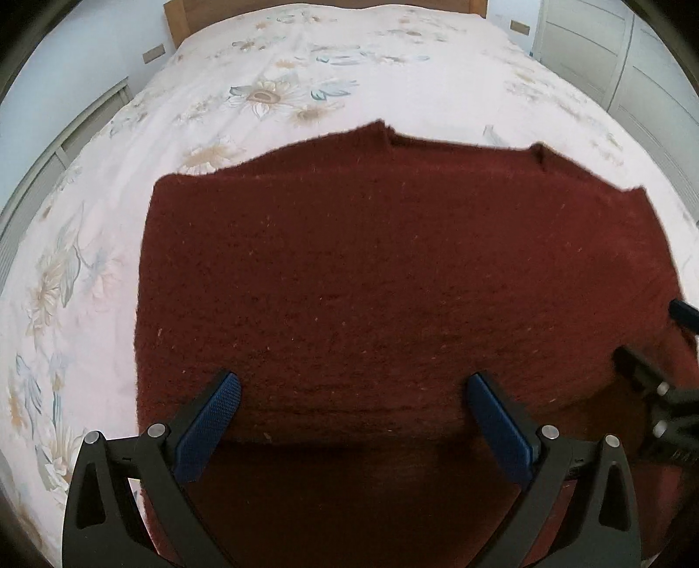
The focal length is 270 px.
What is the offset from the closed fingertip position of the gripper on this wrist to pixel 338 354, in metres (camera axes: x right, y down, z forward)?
(-0.006, -0.008, -0.011)

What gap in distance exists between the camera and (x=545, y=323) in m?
0.121

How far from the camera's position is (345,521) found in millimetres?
85

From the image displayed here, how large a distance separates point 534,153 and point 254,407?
1.008 ft

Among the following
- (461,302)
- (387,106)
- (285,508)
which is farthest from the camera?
(387,106)

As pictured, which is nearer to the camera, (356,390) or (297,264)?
(356,390)

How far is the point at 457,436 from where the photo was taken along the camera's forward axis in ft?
0.332

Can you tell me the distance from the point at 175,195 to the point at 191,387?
0.137 m

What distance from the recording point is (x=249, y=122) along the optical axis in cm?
23.8

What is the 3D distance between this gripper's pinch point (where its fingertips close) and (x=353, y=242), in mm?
64

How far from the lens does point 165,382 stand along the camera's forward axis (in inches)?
4.31

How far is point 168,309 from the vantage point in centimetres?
12.6

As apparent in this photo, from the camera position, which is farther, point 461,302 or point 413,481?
point 461,302

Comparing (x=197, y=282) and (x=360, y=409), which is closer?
(x=360, y=409)

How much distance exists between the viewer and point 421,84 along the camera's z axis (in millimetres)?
283

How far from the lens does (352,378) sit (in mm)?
115

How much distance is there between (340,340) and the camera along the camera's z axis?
0.122 meters

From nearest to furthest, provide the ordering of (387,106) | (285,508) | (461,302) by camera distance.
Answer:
(285,508) → (461,302) → (387,106)

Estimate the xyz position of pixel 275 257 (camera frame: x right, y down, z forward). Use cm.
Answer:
(-4.1, -2.0, 14.0)

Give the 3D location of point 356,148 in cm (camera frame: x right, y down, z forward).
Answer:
(0.4, -10.9, 18.0)

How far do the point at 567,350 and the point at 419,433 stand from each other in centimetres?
9.9

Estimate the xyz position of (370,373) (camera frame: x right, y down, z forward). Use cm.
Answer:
(0.8, 3.5, 11.6)

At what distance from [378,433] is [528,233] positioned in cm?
14.7

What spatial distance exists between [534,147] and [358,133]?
0.181 m

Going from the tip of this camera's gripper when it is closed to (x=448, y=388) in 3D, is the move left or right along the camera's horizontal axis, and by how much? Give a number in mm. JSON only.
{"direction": "right", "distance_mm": 44}

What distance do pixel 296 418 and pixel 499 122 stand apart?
0.350m

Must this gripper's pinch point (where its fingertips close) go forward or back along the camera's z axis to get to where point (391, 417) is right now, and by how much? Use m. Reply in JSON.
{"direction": "back", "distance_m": 0.024}
